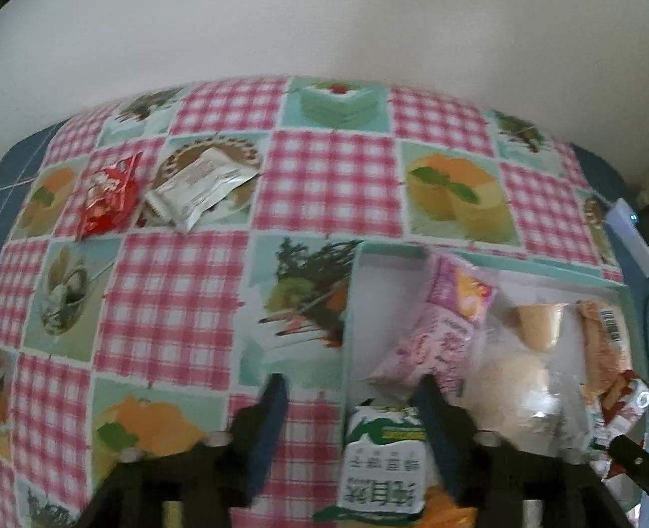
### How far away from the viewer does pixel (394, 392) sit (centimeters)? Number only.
16.4

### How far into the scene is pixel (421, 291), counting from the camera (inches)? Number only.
7.1

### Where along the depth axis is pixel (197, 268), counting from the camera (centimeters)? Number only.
22.3

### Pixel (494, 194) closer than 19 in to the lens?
Yes

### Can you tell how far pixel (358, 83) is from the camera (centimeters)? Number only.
32.7

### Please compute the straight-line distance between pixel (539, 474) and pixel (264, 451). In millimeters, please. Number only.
76

